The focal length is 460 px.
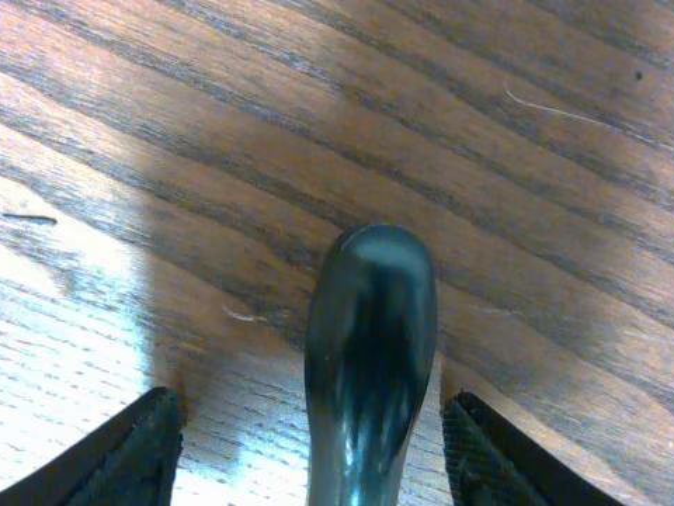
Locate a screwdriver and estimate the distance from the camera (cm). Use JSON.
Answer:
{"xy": [371, 338], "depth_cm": 7.7}

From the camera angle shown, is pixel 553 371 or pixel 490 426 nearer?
pixel 490 426

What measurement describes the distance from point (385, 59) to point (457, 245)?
39 mm

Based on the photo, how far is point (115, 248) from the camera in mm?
90

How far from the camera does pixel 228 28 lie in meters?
0.083

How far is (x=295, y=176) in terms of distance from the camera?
8.9 centimetres

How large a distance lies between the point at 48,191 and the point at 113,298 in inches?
0.96

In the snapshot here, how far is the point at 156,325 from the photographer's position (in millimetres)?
94

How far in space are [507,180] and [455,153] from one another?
0.012m

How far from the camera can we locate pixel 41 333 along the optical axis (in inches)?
3.64

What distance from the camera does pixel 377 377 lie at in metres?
0.078

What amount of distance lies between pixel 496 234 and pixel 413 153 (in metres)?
0.024

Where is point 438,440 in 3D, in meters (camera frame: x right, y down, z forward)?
(0.023, 0.042, 0.103)

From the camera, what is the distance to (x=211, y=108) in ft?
0.281

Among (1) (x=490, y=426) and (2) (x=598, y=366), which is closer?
(1) (x=490, y=426)

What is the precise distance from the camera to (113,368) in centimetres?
9.5

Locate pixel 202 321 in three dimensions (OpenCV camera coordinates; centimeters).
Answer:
(-2.8, 1.4, 9.4)
